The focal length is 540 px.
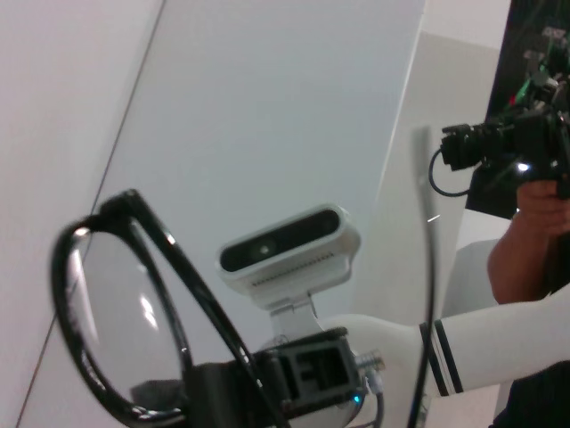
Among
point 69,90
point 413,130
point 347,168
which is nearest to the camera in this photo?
point 69,90

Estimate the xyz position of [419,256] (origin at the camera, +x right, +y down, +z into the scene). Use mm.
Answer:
(504, 143, 1962)

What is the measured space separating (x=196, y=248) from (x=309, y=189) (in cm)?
18.3

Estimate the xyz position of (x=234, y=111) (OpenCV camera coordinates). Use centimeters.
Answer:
(-6.6, -15.6, 80.8)

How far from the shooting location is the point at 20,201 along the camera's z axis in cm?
61.4

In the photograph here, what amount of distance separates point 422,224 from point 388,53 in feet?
4.056

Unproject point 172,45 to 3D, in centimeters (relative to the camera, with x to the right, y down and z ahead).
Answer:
(-16.2, -26.0, 82.7)

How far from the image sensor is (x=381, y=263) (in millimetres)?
1954

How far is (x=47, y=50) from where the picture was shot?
0.595 meters

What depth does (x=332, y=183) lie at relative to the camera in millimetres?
789

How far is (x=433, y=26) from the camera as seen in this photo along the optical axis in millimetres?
2124

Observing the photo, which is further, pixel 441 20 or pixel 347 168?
pixel 441 20

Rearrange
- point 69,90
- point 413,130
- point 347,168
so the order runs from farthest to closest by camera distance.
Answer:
point 413,130 > point 347,168 > point 69,90

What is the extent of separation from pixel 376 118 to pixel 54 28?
0.446 meters

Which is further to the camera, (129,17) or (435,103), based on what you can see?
(435,103)

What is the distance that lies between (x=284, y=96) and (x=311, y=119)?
2.11 inches

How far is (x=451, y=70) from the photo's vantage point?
6.831 feet

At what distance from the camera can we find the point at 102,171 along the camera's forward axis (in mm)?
786

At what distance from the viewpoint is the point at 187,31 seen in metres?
0.831

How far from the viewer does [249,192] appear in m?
0.785

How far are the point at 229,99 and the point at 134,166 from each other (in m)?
0.171

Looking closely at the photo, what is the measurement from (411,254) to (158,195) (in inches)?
53.35

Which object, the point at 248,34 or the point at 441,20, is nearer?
the point at 248,34
